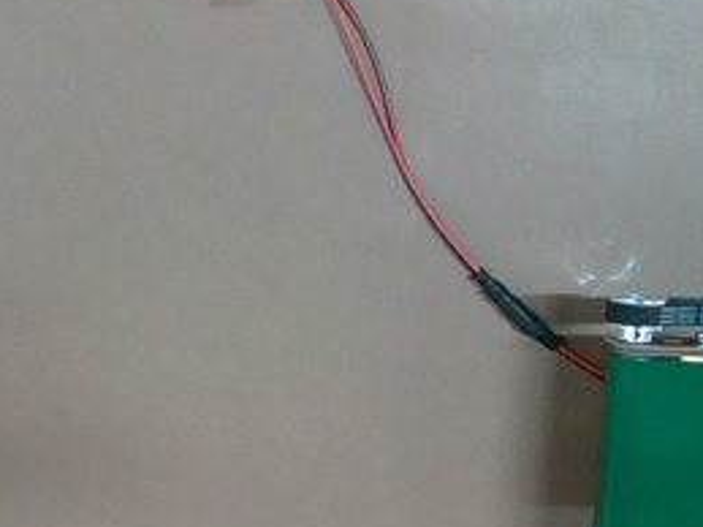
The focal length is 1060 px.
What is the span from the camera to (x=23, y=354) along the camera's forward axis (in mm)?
551

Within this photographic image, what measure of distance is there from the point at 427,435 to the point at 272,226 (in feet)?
0.47

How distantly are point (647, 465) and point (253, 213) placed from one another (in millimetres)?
232

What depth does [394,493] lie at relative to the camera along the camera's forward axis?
58.6 cm

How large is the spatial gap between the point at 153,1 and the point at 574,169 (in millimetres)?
237

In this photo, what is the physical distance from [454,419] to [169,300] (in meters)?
0.17

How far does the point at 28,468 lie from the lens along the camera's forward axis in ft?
1.83

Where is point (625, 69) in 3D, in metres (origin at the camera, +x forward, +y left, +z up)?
(0.570, -0.141, 0.101)

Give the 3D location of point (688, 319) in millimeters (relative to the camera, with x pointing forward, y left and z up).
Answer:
(525, -159, -27)

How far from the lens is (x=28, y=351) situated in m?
0.55

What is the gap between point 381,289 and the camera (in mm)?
570

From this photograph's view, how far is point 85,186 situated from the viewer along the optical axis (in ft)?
1.78

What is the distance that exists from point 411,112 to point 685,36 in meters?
0.15

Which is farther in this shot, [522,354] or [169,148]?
[522,354]

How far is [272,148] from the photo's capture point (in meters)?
0.55

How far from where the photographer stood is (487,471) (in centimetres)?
59.0

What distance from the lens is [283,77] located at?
0.55 m

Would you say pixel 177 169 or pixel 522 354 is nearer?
pixel 177 169

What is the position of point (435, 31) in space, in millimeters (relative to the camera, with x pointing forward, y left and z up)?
(556, -42, 120)

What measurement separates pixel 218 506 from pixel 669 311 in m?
0.26
